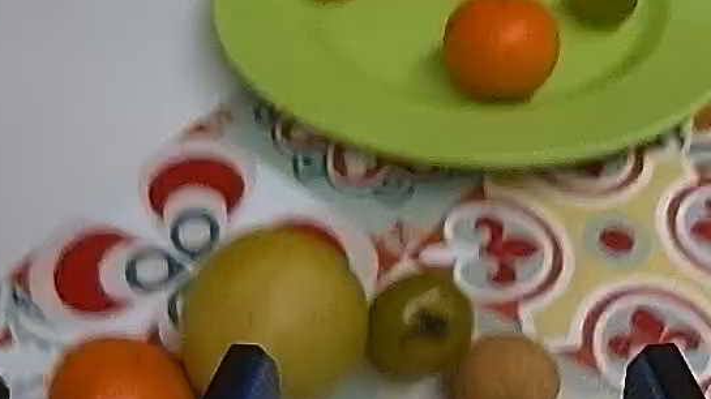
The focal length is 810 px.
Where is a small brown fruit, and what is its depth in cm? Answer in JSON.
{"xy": [506, 384], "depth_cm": 19.8}
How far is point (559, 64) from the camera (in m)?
0.305
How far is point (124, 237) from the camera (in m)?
0.253
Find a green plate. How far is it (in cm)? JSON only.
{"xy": [337, 58], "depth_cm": 29.9}
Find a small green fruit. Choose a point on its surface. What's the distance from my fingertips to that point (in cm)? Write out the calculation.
Where the fingertips would meet: at (458, 367), depth ≈ 12.9 cm
Small green fruit: at (422, 321), depth ≈ 20.7 cm
Forward = object depth - fingertip depth = 20.7 - 12.9 = 7.8 cm
Right of the fingertips ≈ -0.9 cm
Down from the fingertips ≈ 0.9 cm
Total distance = sqrt(forward^2 + right^2 + down^2) = sqrt(7.8^2 + (-0.9)^2 + 0.9^2) = 7.9 cm
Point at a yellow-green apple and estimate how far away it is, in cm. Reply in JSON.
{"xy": [274, 312], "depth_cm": 18.8}
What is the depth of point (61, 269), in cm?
24.3
